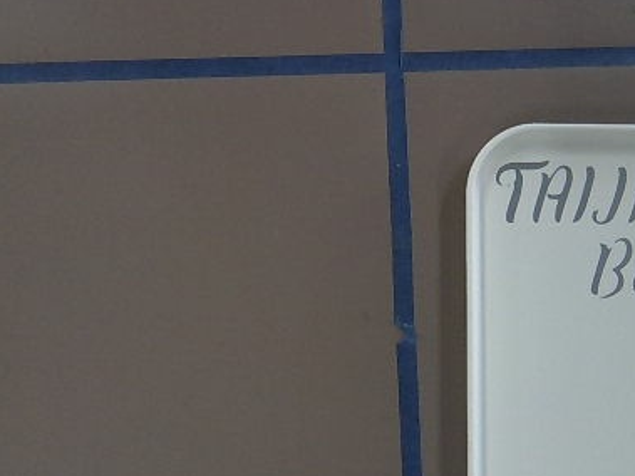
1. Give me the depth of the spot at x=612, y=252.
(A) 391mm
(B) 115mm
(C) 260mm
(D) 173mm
(A)
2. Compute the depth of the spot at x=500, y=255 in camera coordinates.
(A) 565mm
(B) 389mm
(B)
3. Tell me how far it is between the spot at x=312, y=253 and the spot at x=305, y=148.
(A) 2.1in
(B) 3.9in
(A)
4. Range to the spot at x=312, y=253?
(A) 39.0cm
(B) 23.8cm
(A)
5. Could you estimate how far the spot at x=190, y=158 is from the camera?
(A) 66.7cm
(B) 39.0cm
(B)
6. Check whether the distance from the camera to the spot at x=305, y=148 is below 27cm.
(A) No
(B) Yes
(A)
